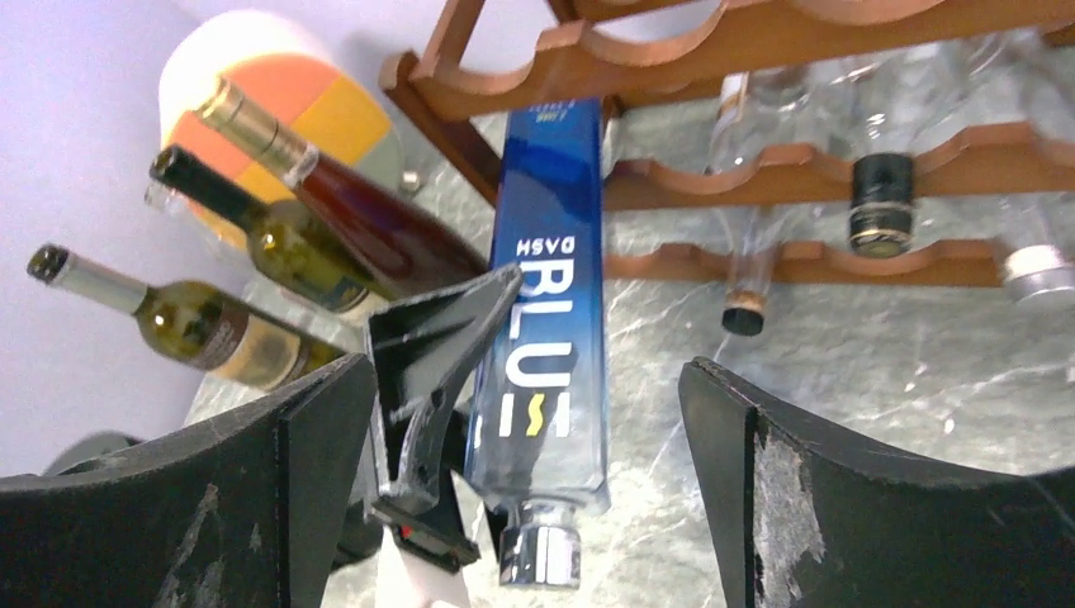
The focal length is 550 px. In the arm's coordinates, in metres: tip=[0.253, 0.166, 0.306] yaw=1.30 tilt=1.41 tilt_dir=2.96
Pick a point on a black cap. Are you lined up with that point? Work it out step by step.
Black cap: pixel (744, 322)
Where the gripper would land if lowered vertically: (733, 519)
Offset right in the picture ≈ 0.036 m
Offset up in the picture ≈ 0.120 m
Picture right, in the arm's axes = (cos(yaw), sin(yaw)) = (cos(1.30), sin(1.30)) = (0.267, 0.964)
Picture up, in the arm's axes = (-sin(yaw), cos(yaw)) = (-0.964, 0.267)
Move = offset right × picture right + offset up × picture up = 0.036 × (0.267, 0.964) + 0.120 × (-0.964, 0.267) = (-0.106, 0.067) m
Goal = tip + move = (0.253, 0.166) + (-0.106, 0.067) = (0.147, 0.233) m
Length of the move = √((-0.106)² + 0.067²) = 0.125 m
Lined up (within 0.02 m)? 0.125 ≥ 0.02, so no
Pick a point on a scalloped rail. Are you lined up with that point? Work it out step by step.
Scalloped rail: pixel (953, 262)
Where the gripper would land if lowered vertically: (733, 519)
Offset right in the picture ≈ 0.170 m
Offset up in the picture ≈ 0.143 m
Picture right, in the arm's axes = (cos(yaw), sin(yaw)) = (cos(1.30), sin(1.30)) = (0.267, 0.964)
Picture up, in the arm's axes = (-sin(yaw), cos(yaw)) = (-0.964, 0.267)
Move = offset right × picture right + offset up × picture up = 0.170 × (0.267, 0.964) + 0.143 × (-0.964, 0.267) = (-0.092, 0.202) m
Goal = tip + move = (0.253, 0.166) + (-0.092, 0.202) = (0.161, 0.368) m
Length of the move = √((-0.092)² + 0.202²) = 0.222 m
Lined up (within 0.02 m)? 0.222 ≥ 0.02, so no
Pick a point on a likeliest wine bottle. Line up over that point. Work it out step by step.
Likeliest wine bottle: pixel (199, 326)
Where the gripper would land if lowered vertically: (733, 519)
Offset right in the picture ≈ -0.390 m
Offset up in the picture ≈ 0.154 m
Picture right, in the arm's axes = (cos(yaw), sin(yaw)) = (cos(1.30), sin(1.30)) = (0.267, 0.964)
Picture up, in the arm's axes = (-sin(yaw), cos(yaw)) = (-0.964, 0.267)
Move = offset right × picture right + offset up × picture up = -0.390 × (0.267, 0.964) + 0.154 × (-0.964, 0.267) = (-0.253, -0.335) m
Goal = tip + move = (0.253, 0.166) + (-0.253, -0.335) = (0.000, -0.169) m
Length of the move = √((-0.253)² + (-0.335)²) = 0.420 m
Lined up before the move (within 0.02 m)? 0.420 ≥ 0.02, so no
